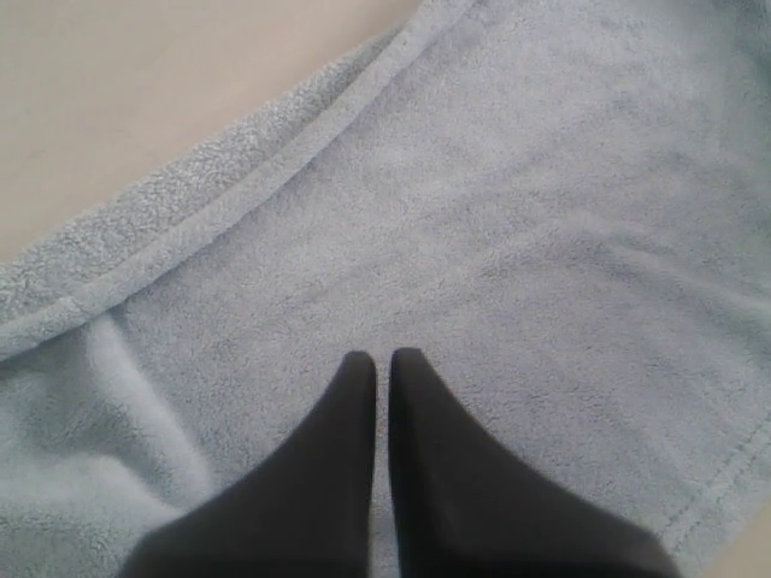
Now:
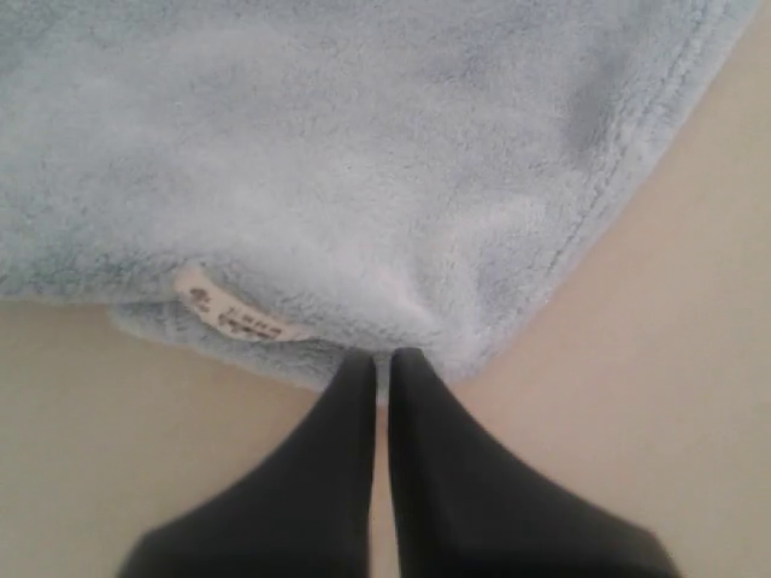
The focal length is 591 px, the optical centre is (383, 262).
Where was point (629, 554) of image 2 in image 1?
on the gripper
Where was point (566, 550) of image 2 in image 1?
on the gripper
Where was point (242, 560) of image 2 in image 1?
on the gripper
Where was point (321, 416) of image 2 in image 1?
on the gripper
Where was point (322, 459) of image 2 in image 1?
on the gripper
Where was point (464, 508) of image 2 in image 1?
on the gripper
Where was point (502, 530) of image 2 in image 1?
on the gripper
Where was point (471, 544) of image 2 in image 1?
on the gripper
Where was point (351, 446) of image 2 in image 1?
on the gripper
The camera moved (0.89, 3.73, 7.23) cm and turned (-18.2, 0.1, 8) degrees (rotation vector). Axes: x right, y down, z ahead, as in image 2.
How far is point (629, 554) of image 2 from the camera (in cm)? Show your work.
Match in image 1: it moves with the camera, so can't triangulate
Depth by eye ≈ 5.2 cm
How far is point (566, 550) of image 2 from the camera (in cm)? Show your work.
Match in image 1: it moves with the camera, so can't triangulate
Depth by eye ≈ 5.2 cm
